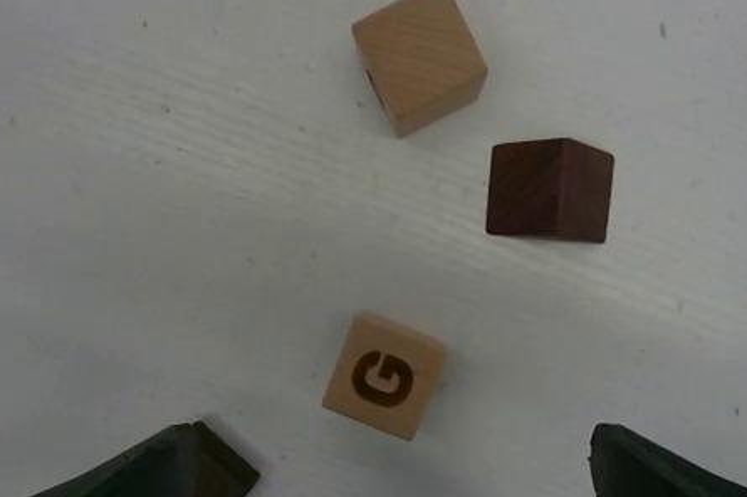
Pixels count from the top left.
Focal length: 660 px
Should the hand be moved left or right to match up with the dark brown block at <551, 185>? Right
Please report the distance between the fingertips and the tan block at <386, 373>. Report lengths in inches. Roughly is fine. 2 inches
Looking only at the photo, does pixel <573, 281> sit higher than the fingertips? Yes
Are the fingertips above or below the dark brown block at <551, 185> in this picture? Below
